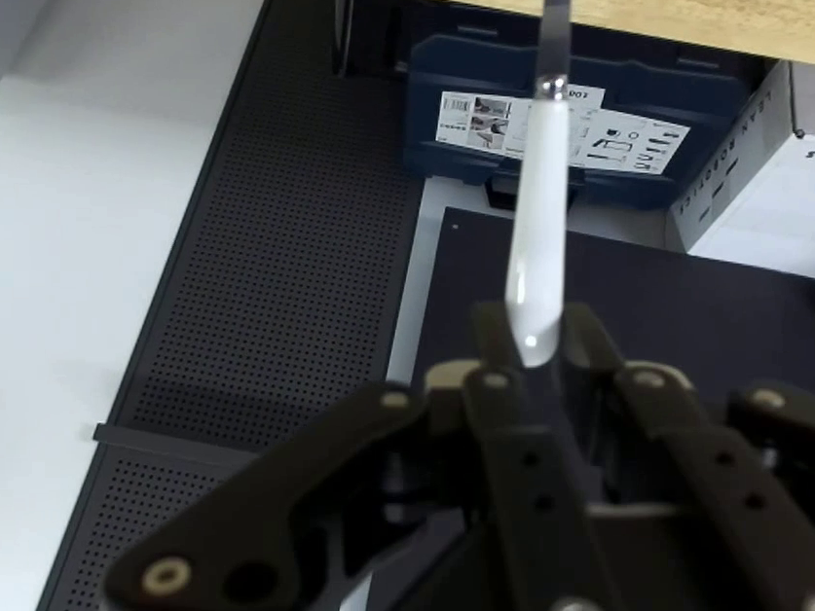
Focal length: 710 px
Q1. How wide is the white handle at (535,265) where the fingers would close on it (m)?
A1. A grasp on the white handle at (535,265) requires a jaw opening of about 0.011 m.

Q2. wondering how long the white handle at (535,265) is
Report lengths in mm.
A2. The object referred to as the white handle at (535,265) is roughly 59 mm long.

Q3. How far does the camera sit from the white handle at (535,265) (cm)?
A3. In camera coordinates, the white handle at (535,265) has a depth of 15.7 cm.

